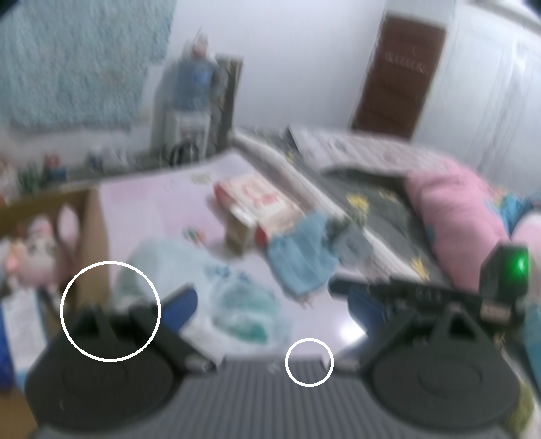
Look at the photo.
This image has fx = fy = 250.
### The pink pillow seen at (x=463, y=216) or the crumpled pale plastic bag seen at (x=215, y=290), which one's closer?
crumpled pale plastic bag

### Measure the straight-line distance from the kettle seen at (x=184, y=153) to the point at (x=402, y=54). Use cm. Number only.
242.4

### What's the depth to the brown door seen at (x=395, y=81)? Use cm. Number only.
211.1

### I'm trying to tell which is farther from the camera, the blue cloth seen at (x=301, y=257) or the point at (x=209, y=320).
blue cloth seen at (x=301, y=257)

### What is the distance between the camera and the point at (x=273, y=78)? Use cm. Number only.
180.7

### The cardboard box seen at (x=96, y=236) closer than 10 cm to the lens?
no

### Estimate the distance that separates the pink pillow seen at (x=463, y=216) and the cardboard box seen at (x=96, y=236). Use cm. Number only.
70.8

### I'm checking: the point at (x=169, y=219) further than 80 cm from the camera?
no

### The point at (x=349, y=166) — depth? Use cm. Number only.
72.8

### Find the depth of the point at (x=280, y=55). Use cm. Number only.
170.2

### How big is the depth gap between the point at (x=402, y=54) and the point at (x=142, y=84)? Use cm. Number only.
63.9

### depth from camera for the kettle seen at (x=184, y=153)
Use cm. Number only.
143.8

